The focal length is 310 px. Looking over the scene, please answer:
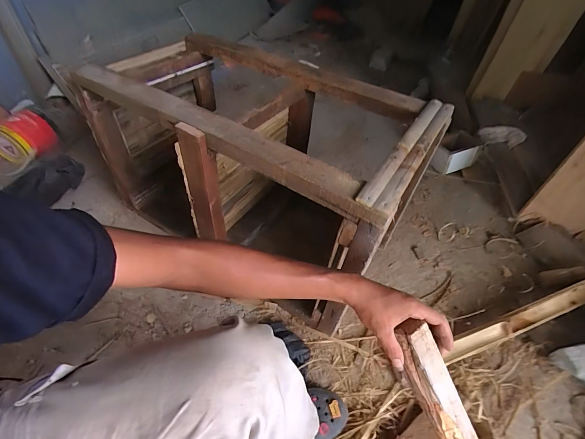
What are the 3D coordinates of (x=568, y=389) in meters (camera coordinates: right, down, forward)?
(0.649, 0.401, 0.737)

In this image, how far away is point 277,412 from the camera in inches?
12.78

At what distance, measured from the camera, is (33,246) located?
0.823ft

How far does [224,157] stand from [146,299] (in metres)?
0.450

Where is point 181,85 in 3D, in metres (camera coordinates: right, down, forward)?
(-0.362, -0.439, 1.021)

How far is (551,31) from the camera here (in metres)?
1.395

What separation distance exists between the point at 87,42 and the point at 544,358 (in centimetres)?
225.4

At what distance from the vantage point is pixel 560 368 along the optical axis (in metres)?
0.760

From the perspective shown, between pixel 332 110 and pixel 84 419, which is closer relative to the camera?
pixel 84 419

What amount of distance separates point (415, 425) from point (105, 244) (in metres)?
0.694

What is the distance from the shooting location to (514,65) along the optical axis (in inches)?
59.40

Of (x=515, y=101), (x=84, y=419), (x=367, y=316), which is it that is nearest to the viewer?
(x=84, y=419)

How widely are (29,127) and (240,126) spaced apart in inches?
40.50

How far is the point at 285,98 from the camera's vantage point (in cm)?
72.6

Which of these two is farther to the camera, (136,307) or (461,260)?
(461,260)

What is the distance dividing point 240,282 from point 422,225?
0.832m

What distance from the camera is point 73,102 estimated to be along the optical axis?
4.588 ft

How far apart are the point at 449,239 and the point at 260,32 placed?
2.223 metres

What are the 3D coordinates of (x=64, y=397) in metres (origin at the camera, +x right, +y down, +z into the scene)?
(-0.223, 0.174, 0.305)

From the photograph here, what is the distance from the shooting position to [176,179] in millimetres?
1094

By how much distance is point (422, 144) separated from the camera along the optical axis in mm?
574

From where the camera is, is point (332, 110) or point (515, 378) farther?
point (332, 110)

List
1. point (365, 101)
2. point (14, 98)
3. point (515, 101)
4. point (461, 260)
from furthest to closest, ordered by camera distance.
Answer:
1. point (515, 101)
2. point (14, 98)
3. point (461, 260)
4. point (365, 101)
